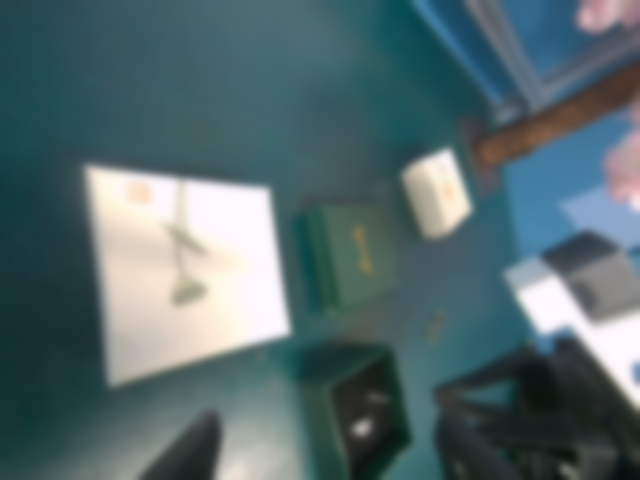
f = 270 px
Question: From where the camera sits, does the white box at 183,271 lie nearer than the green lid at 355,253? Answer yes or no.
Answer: yes

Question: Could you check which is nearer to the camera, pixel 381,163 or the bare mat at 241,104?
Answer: the bare mat at 241,104

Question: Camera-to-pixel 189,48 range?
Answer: 19.4 cm

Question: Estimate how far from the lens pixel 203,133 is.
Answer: 18.8 cm

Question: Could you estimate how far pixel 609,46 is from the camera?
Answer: 51.5 cm

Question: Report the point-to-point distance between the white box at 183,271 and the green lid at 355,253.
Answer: 13.5 cm

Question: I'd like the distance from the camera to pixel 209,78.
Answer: 19.9 cm

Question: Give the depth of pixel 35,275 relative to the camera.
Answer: 12.7 cm

